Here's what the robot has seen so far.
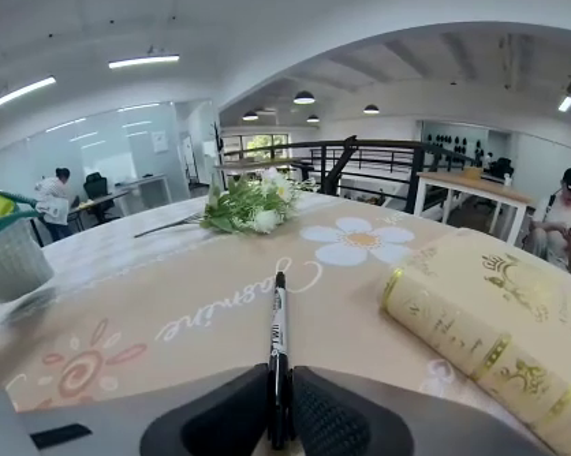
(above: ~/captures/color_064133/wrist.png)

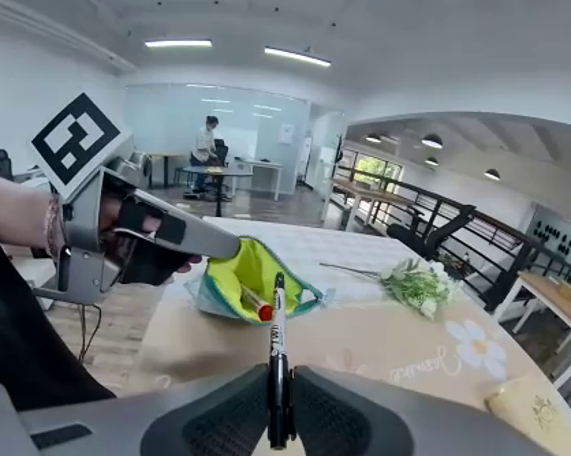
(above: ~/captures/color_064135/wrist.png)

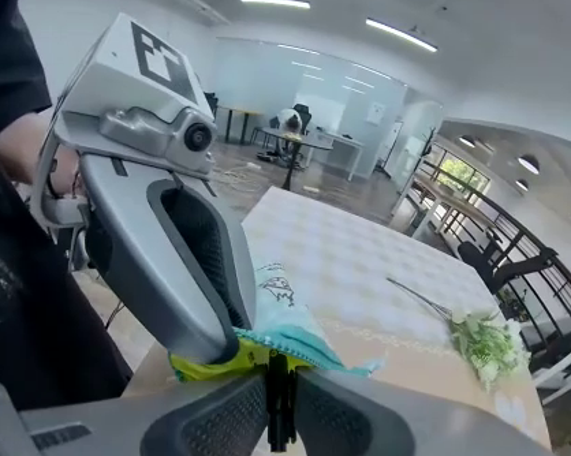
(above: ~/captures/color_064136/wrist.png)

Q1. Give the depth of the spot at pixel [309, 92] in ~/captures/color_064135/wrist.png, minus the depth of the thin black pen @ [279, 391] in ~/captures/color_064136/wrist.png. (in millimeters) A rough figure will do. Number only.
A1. 4457

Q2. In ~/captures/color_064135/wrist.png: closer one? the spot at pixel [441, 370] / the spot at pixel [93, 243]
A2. spot at pixel [93, 243]

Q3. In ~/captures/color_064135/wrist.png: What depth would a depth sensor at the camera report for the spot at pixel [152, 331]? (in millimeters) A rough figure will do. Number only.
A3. 234

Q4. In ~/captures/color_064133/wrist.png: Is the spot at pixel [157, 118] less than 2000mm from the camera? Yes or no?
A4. no

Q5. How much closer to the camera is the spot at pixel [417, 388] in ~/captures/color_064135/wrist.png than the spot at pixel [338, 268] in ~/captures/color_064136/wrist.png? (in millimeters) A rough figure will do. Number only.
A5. 178

